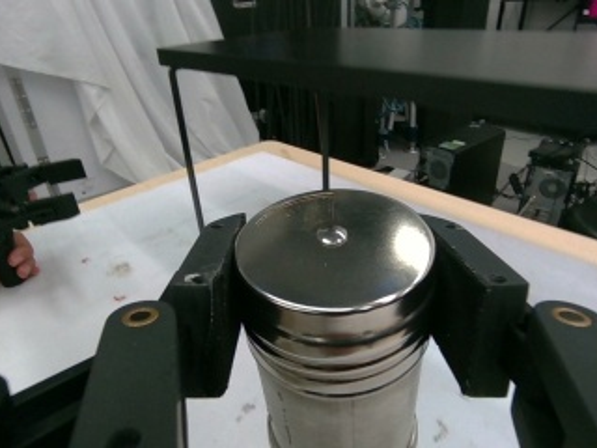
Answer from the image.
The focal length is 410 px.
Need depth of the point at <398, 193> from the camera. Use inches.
Maybe 23.1 inches.
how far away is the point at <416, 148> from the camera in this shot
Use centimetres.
260.6 centimetres, roughly.
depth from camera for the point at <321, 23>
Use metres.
That's 2.337 metres.
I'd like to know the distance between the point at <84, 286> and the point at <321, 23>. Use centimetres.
Best guess: 230.6 centimetres.
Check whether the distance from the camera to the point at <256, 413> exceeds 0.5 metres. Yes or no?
No.
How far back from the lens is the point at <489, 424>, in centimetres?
26.6 centimetres.
